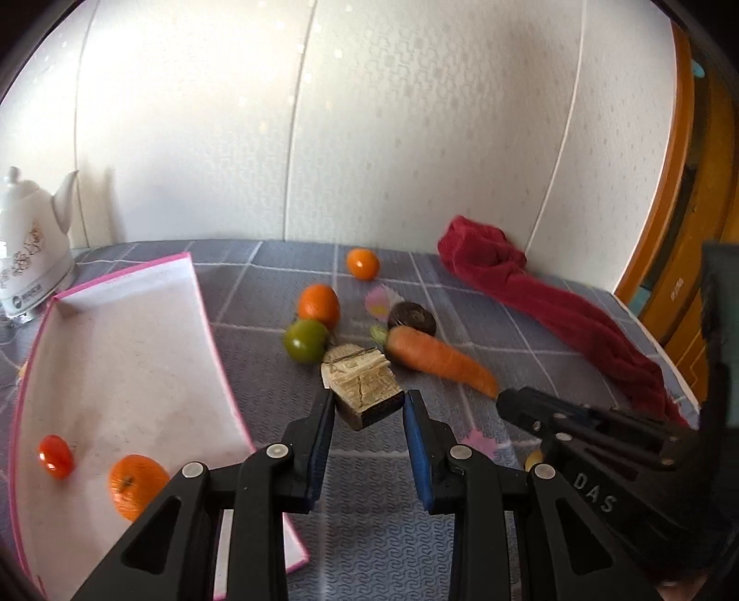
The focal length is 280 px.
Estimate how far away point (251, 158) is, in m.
0.30
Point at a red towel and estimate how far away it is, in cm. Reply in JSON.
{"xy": [554, 315], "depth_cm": 28.6}
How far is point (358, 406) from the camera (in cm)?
11.1
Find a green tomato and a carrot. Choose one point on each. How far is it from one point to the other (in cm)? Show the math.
Green tomato: pixel (306, 340), depth ≈ 19.5 cm
Carrot: pixel (439, 358), depth ≈ 21.1 cm
Gap across the image ≈ 9.9 cm
Depth gap = 21.1 − 19.5 = 1.6 cm
Total distance = √(gap across the image² + depth gap²) = √(9.9² + 1.6²) = 10.0 cm
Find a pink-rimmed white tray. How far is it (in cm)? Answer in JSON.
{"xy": [139, 352], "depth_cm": 18.0}
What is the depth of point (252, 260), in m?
0.32
